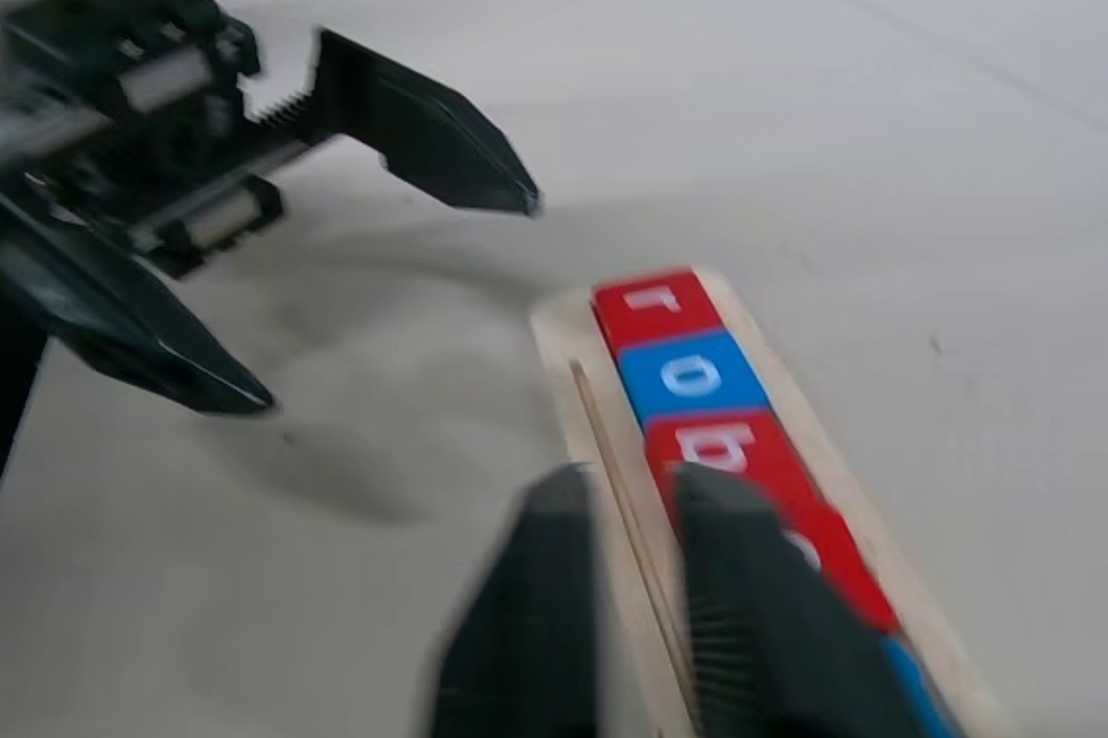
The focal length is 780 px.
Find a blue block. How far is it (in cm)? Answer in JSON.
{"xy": [686, 374], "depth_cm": 19.6}
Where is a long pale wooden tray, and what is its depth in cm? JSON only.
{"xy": [590, 398], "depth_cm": 20.4}
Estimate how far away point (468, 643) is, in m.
0.07
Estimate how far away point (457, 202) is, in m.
0.19
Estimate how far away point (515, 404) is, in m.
0.21
